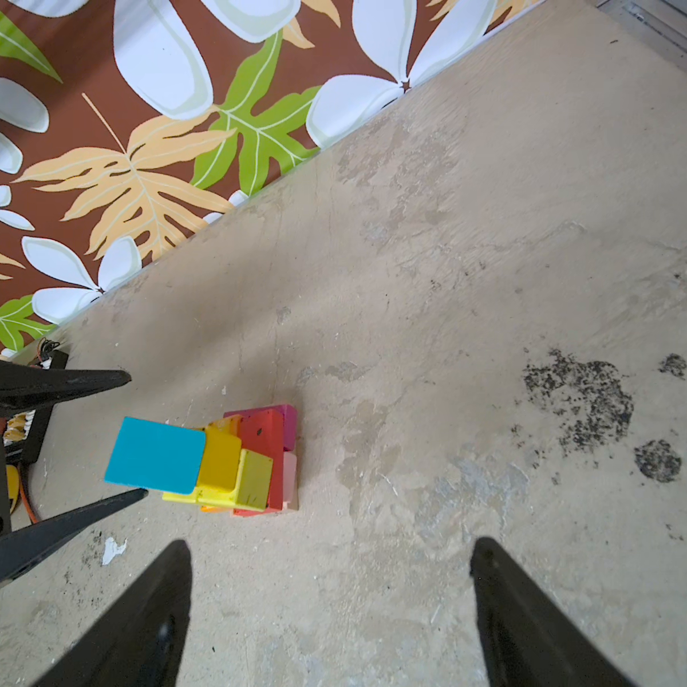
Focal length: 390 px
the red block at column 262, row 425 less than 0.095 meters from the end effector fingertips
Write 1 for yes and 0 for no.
0
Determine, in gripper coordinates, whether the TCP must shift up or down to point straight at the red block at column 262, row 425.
down
